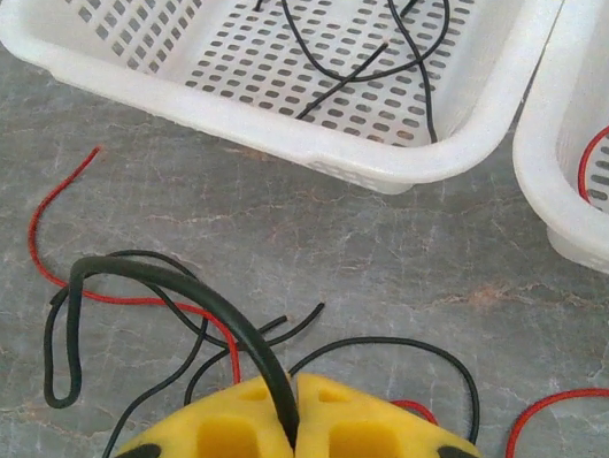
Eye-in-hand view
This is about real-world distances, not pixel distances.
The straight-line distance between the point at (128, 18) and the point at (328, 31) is 13 centimetres.
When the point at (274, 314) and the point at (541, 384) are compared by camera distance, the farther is the point at (274, 314).
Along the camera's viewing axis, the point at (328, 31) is 32 centimetres out.
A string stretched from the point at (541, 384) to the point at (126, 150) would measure 30 centimetres.
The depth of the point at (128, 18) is 29 centimetres.
